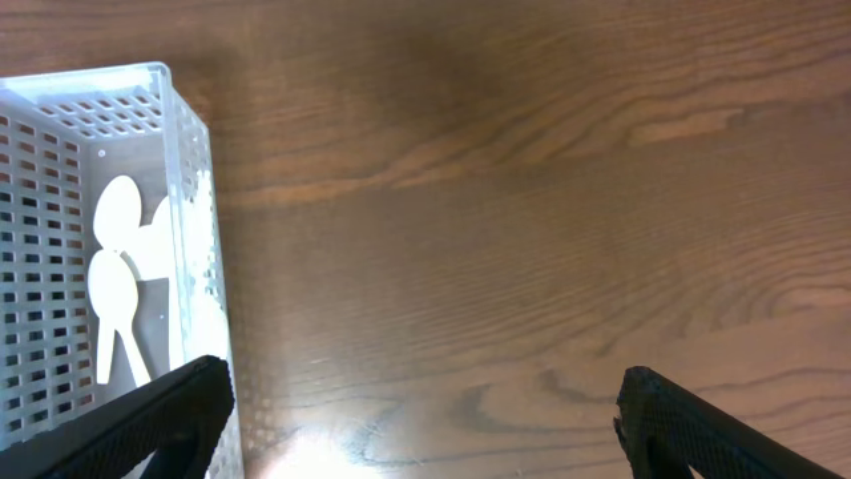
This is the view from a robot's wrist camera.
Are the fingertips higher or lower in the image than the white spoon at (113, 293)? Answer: lower
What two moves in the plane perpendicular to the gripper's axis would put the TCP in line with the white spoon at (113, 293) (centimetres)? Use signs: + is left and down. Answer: 25.0, 11.3
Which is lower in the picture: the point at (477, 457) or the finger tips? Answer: the point at (477, 457)
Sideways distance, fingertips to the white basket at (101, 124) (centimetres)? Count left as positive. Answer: 25.8
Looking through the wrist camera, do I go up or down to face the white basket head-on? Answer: up
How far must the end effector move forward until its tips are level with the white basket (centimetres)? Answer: 27.5
